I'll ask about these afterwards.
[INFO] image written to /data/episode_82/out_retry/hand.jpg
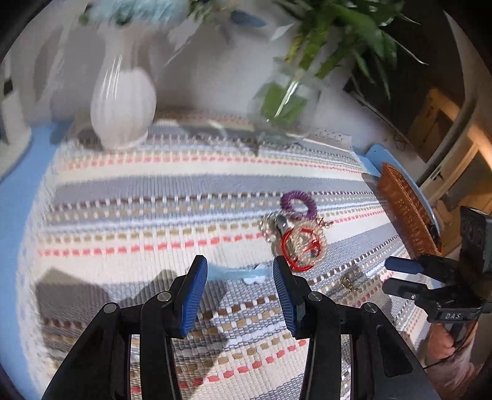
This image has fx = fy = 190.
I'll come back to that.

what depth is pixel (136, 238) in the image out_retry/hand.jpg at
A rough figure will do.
16cm
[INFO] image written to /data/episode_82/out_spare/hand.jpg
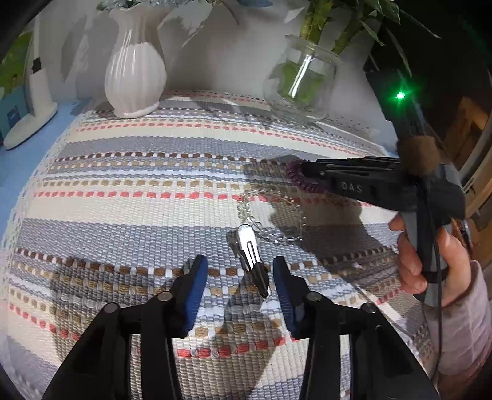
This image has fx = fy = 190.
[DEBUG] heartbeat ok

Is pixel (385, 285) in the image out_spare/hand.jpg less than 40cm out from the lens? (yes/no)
yes
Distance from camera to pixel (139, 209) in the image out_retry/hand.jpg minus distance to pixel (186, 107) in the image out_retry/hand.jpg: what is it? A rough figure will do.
-15cm
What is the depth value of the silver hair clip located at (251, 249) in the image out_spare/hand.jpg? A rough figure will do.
14cm
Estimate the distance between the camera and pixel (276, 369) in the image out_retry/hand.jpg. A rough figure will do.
12cm
